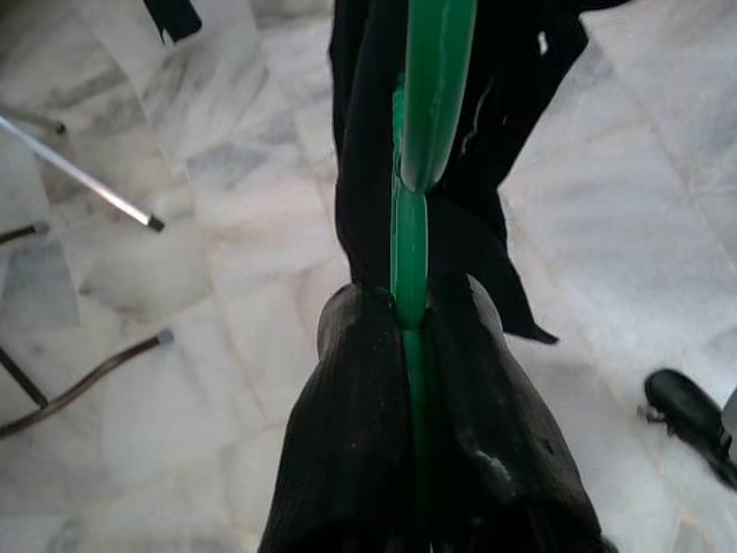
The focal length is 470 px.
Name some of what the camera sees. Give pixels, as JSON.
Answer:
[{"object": "bright green hanger", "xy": [427, 104]}]

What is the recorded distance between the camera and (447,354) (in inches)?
2.65

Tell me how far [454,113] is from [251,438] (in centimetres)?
83.7

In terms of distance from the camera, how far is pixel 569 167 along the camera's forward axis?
0.849 m

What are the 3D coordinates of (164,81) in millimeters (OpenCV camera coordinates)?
(-484, -435, 1064)

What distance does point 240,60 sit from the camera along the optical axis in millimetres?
1027

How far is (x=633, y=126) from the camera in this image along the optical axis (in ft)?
2.780

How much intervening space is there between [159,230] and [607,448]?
0.891 meters

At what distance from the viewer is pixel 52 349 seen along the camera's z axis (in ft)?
3.048

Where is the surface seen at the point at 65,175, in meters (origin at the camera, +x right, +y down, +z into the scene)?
(-0.703, -0.218, 1.050)

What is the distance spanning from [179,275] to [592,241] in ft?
2.501

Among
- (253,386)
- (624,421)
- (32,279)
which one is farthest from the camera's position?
(32,279)

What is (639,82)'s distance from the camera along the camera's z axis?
0.869m

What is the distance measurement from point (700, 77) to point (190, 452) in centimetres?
112.9

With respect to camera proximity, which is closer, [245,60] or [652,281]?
[652,281]

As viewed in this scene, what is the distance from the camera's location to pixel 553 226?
0.821 m

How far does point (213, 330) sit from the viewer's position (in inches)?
34.31

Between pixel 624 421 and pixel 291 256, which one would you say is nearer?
pixel 624 421
